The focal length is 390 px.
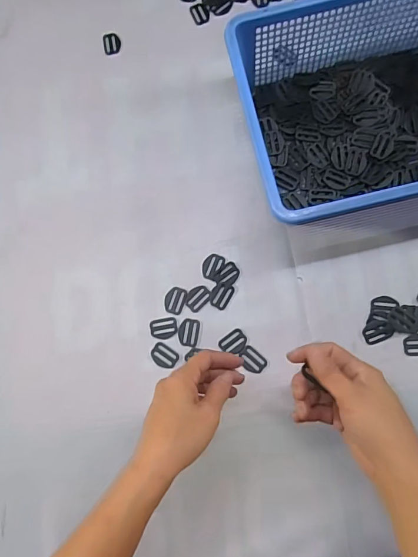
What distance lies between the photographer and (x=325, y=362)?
32.0 centimetres

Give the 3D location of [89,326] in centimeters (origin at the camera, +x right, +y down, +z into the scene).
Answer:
(-14.7, 5.9, 47.5)

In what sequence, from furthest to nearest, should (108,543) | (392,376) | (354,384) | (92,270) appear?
(92,270)
(392,376)
(354,384)
(108,543)

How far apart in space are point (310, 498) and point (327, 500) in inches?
0.67

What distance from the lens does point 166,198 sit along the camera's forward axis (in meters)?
0.493

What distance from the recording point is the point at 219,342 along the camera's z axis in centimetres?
45.2

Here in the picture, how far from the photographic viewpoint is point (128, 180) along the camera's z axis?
1.652 ft

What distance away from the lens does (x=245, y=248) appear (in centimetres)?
47.3

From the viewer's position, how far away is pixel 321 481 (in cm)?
41.5

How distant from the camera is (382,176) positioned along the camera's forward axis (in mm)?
464

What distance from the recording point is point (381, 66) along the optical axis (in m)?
0.487

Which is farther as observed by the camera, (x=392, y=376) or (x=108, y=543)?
(x=392, y=376)

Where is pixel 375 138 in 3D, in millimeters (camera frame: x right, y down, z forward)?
(203, -171, 469)

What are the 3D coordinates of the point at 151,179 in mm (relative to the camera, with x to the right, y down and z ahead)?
(-75, -129, 501)

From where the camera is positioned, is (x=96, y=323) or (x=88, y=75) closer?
(x=96, y=323)

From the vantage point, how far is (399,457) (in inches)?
10.84

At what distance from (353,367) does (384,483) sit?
8.8 centimetres

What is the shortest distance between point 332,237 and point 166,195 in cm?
21.2

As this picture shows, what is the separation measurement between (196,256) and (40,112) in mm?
288

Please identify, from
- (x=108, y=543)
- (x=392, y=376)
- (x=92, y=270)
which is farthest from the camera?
(x=92, y=270)

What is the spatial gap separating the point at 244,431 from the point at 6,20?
62.8 centimetres

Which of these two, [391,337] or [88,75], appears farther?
[88,75]

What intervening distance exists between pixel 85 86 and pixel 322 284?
40.8 centimetres
